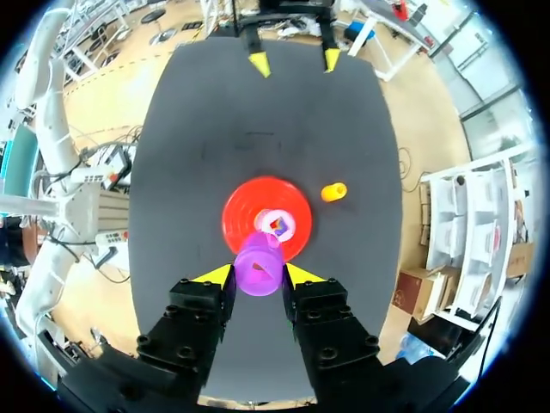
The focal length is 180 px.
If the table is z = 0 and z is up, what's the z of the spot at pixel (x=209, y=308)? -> Approx. 281 millimetres
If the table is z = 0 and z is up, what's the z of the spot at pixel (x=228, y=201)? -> Approx. 18 millimetres
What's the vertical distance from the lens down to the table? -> Approx. 356 millimetres
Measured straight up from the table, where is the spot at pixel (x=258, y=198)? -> Approx. 22 millimetres
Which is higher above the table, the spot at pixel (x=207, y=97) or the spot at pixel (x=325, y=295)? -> The spot at pixel (x=325, y=295)
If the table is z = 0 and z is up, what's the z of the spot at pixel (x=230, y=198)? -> Approx. 18 millimetres
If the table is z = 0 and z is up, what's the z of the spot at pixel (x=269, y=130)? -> Approx. 0 millimetres
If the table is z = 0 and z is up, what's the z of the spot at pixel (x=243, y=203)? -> Approx. 21 millimetres
